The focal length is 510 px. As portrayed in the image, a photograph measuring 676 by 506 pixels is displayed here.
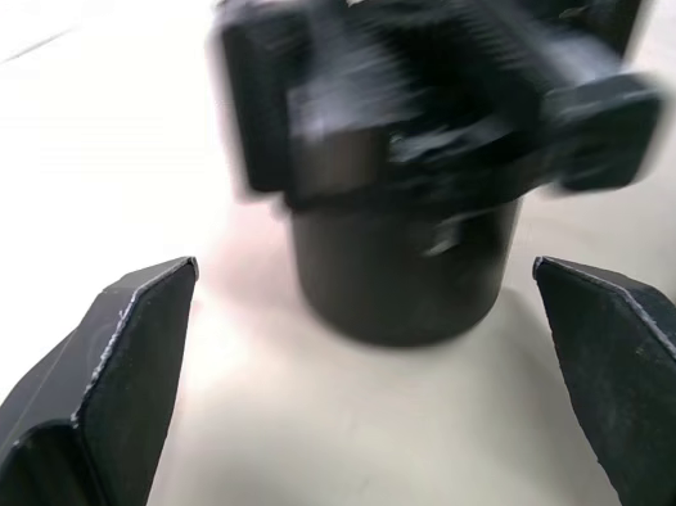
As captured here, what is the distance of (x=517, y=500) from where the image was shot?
81 millimetres

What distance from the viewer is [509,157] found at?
0.07 meters

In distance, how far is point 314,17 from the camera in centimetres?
6.6

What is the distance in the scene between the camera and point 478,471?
3.37 inches

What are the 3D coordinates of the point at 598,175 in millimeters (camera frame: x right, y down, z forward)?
(32, -10, 62)

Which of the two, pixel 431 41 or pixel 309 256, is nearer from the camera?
pixel 431 41

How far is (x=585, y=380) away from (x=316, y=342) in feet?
0.17

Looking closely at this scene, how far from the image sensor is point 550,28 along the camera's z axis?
0.220 feet

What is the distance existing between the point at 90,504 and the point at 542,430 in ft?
0.24

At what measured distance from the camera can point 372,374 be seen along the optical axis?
0.332ft

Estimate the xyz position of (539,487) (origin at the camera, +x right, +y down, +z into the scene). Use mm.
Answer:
(32, 38, 82)

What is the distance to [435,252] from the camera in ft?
0.28

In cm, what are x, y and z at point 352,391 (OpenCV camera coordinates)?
(0.3, 2.7, 9.9)

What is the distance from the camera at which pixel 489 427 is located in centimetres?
9.1

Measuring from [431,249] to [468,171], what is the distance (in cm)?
2.1

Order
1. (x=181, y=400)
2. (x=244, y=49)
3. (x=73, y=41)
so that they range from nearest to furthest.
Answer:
(x=244, y=49) → (x=181, y=400) → (x=73, y=41)

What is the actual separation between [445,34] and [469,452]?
68mm

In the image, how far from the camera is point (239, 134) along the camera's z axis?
0.222 ft

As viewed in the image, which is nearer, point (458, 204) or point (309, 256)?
point (458, 204)

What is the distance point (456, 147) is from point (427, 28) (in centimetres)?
2.0

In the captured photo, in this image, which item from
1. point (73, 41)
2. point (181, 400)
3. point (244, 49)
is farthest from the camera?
point (73, 41)

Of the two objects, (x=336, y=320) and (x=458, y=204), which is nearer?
(x=458, y=204)
